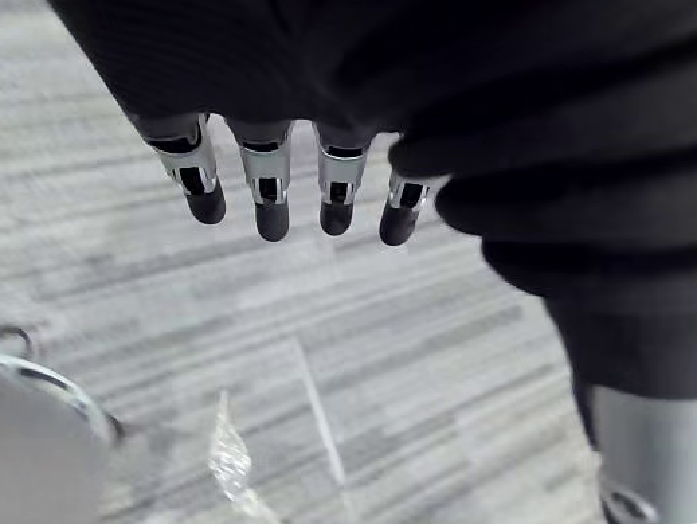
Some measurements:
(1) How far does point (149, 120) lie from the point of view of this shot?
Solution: 0.107 metres.
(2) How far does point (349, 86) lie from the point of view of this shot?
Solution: 0.069 metres.
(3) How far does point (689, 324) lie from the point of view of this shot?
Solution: 0.063 metres.
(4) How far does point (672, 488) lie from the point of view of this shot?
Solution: 0.071 metres.
